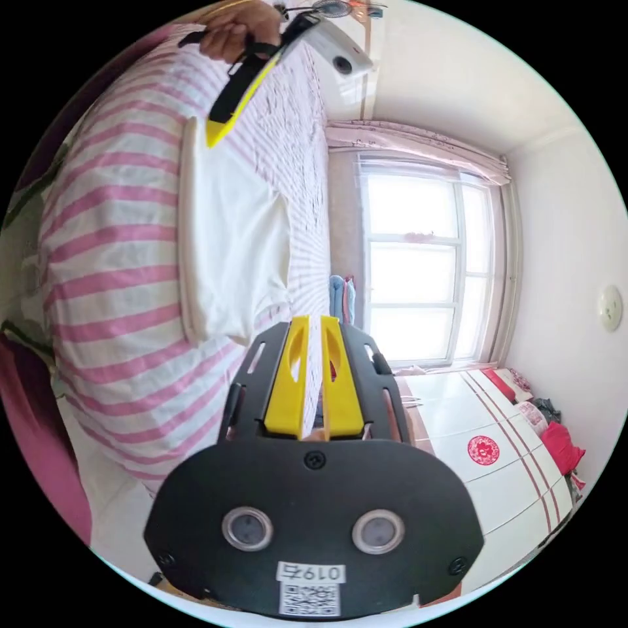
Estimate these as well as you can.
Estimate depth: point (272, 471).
I'd estimate 4.1 cm.
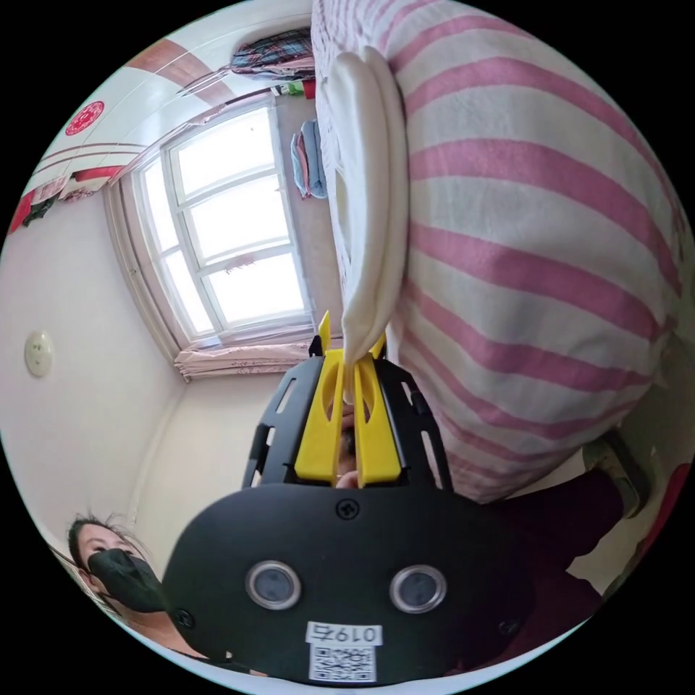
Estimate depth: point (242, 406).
I'd estimate 254.3 cm.
